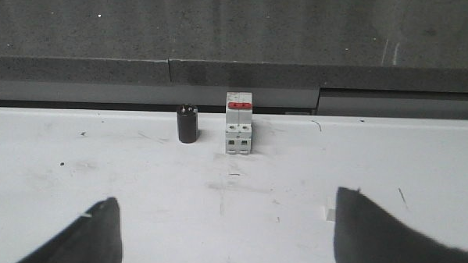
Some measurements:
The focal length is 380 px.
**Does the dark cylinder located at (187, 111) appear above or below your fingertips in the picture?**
above

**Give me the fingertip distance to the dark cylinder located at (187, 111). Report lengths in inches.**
16.6

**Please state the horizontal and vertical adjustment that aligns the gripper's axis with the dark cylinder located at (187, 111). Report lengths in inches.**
2.2 to the left, 4.1 down

